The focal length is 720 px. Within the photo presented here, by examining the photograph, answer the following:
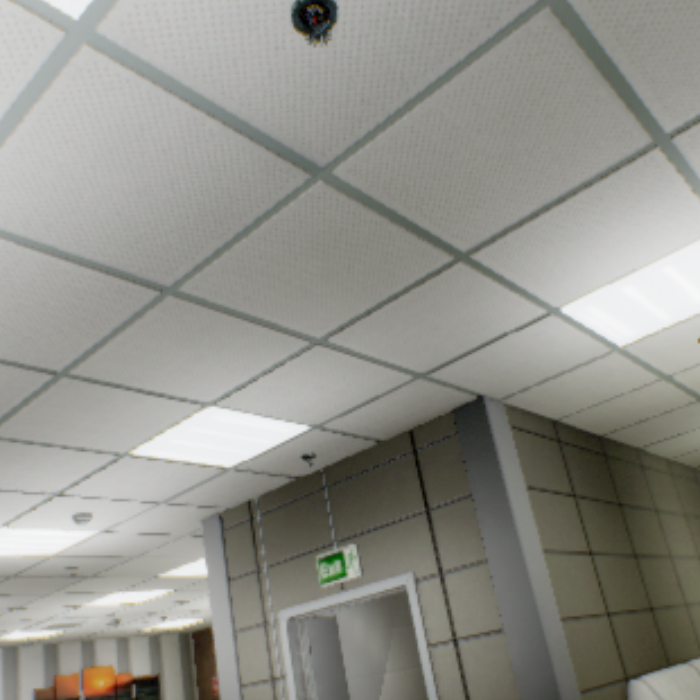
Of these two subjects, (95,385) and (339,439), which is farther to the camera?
(339,439)

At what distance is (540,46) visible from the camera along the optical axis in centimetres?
253

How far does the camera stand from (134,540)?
24.9 feet

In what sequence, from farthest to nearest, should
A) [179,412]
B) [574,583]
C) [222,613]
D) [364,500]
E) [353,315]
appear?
[222,613] > [364,500] > [574,583] > [179,412] > [353,315]

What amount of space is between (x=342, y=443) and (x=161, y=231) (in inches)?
125

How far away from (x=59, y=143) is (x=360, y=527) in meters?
4.19

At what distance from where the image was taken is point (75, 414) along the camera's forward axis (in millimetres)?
4484

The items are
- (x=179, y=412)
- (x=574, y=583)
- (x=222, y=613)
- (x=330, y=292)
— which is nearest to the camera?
(x=330, y=292)

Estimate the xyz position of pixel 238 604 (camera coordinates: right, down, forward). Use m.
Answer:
(-1.07, 2.46, 6.71)

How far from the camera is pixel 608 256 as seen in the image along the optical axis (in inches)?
152

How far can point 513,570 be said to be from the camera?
491 cm

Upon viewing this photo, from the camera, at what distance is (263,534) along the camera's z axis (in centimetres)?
669

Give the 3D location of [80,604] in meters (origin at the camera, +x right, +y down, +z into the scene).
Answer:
(-4.03, 3.84, 10.50)

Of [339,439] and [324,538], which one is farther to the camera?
[324,538]

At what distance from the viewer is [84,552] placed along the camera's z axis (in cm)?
767

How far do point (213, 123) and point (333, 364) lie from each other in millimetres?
2123

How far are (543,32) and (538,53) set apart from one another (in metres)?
0.08

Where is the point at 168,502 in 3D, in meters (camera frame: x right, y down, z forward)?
(-1.66, 1.43, 6.53)

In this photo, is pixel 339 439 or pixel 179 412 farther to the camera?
pixel 339 439

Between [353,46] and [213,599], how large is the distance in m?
5.83

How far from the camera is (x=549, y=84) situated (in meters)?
2.69

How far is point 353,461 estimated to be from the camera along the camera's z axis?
6.16 metres

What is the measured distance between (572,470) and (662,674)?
1.80 m
